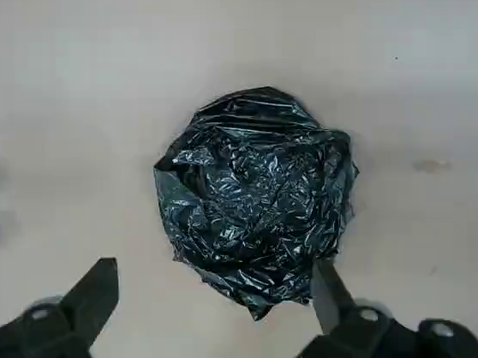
Prompt: gripper to the black bag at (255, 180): go left or go right?
Response: right

Prompt: fingertips to the black bag, forward component along the gripper's pointing direction only?
Response: 16 inches

